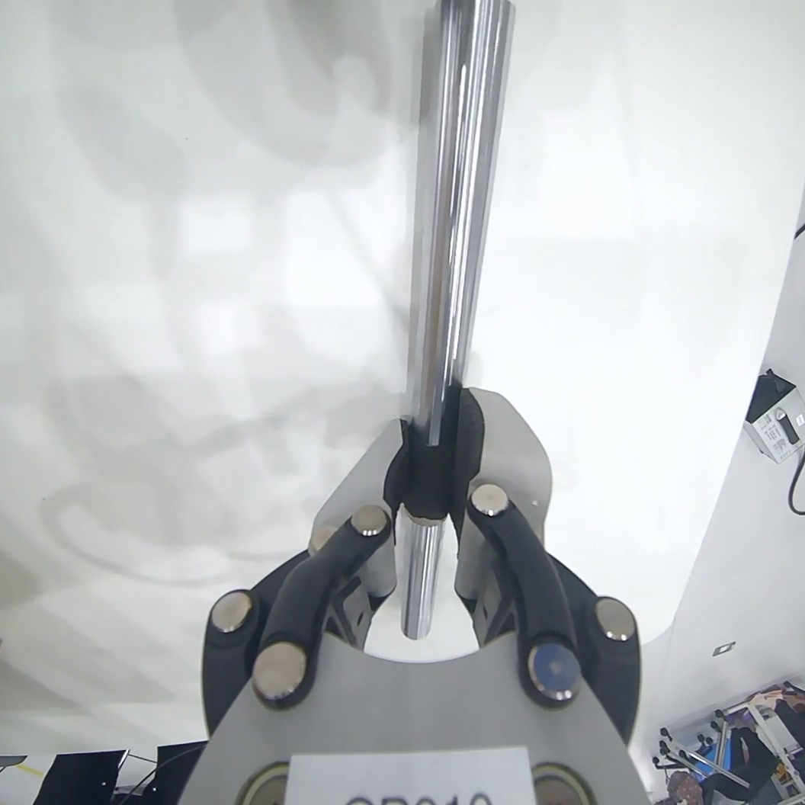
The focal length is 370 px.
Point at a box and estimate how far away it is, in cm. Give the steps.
Location: (778, 423)
Edges: (750, 434), (800, 396)
Size in pixels = sqrt((800 - 750)^2 + (434 - 396)^2) = 63 px
Physical size: about 14.9 cm
Depth = focal length * physical size / size in pixels = 370 * 14.9 / 63 = 87.5 cm
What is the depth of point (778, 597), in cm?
151.2
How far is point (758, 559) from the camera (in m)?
1.38
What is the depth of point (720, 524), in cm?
126.9
